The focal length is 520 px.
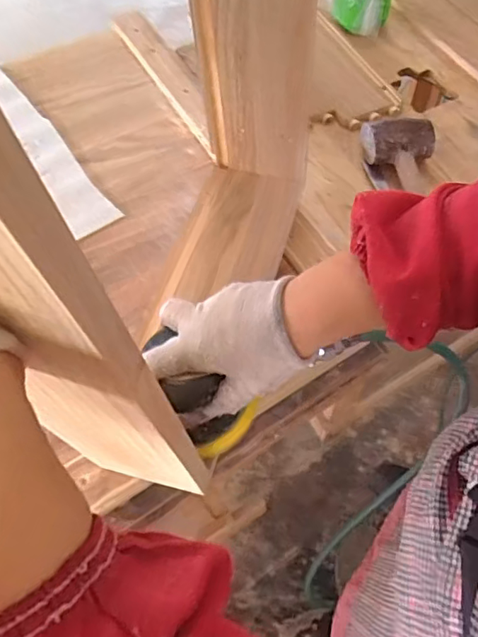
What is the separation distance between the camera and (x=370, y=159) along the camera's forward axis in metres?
0.731

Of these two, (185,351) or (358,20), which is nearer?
(185,351)

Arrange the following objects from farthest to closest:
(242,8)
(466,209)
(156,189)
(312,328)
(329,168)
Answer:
(329,168) > (156,189) > (242,8) > (312,328) > (466,209)

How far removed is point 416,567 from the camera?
396 mm

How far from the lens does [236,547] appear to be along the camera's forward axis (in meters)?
1.297

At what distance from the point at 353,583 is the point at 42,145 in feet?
2.314

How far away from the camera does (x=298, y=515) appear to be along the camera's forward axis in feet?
4.355

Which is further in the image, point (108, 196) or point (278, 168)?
point (108, 196)

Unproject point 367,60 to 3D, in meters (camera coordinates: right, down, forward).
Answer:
(0.237, -0.482, 0.884)

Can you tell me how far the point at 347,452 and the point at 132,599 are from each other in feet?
4.146

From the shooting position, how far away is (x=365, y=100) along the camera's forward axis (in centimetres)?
81.2

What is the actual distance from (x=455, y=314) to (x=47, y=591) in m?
0.275

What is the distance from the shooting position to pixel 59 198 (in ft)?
2.230

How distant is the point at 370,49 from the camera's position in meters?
0.903

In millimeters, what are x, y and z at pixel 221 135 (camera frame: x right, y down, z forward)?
(-20, -220, 603)

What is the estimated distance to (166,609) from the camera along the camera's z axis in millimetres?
182

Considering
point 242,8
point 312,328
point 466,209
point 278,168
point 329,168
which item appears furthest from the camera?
point 329,168

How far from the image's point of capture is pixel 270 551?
1301 millimetres

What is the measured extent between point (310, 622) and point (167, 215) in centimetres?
99.8

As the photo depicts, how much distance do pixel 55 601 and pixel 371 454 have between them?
1.295m

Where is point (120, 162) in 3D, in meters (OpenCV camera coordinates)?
(-0.157, -0.214, 0.708)

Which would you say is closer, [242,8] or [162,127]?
[242,8]

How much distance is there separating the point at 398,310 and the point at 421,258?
3.8 cm
